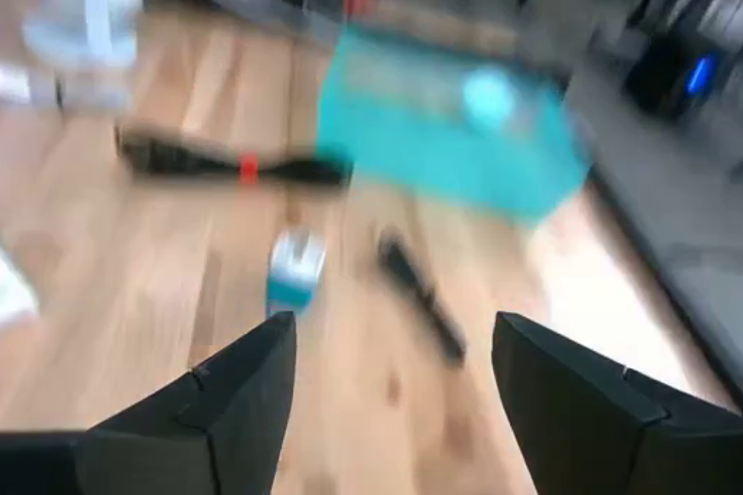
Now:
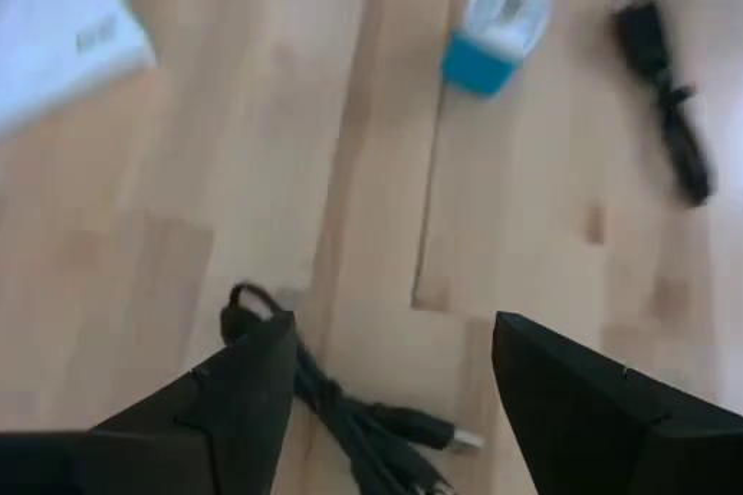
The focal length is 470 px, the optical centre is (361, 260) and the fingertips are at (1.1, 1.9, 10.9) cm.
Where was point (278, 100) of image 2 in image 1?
[139, 334]
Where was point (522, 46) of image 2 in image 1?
[313, 279]
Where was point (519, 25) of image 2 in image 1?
[307, 265]
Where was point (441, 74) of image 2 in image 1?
[266, 303]
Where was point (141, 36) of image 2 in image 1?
[28, 296]
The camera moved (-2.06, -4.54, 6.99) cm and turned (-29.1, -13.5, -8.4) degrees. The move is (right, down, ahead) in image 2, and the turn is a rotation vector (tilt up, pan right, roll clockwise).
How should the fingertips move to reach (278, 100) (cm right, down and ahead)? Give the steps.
Same point in image 1: (139, 334)
Lens distortion: small
Without the rotation = (139, 334) rotated by (29.1, 13.5, 8.4) degrees = (264, 65)
Shift in y = 65 - 100 = -35 px
Pixels from centre = 65 - 260 = -195 px
Depth = (focal length × move down - pixels from centre × move ahead) / shift = (470 × (-4.54) - (-195) × 6.99) / (-35) = (-2133.8 - (-1363.05)) / (-35) = -770.75 / (-35) = 22.0 cm
Right of the camera = (x - centre x) × depth / focal length = (278 - 361) × 22.0 / 470 = -3.9 cm
Down from the camera = (y - centre y) × depth / focal length = (100 - 260) × 22.0 / 470 = -7.5 cm
Offset = (right, down, depth) - fingertips = (-3.9, -7.5, 22.0) - (1.1, 1.9, 10.9) = (-5.0, -9.4, 11.1) cm
Between the fingers? no
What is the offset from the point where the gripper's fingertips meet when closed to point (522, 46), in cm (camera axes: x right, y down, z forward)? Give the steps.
Same point in image 1: (313, 279)
Lens distortion: small
Without the rotation = (313, 279) rotated by (29.1, 13.5, 8.4) degrees = (444, 22)
Shift in x = 444 - 522 = -78 px
Pixels from centre = 444 - 361 = 83 px
Depth = (focal length × move right - pixels from centre × move ahead) / shift = (470 × (-2.06) - 83 × 6.99) / (-78) = (-968.2 - 580.17) / (-78) = -1548.37 / (-78) = 19.9 cm
Right of the camera = (x - centre x) × depth / focal length = (522 - 361) × 19.9 / 470 = 6.8 cm
Down from the camera = (y - centre y) × depth / focal length = (46 - 260) × 19.9 / 470 = -9.1 cm
Offset = (right, down, depth) - fingertips = (6.8, -9.1, 19.9) - (1.1, 1.9, 10.9) = (5.7, -11.0, 9.0) cm
Between the fingers? no
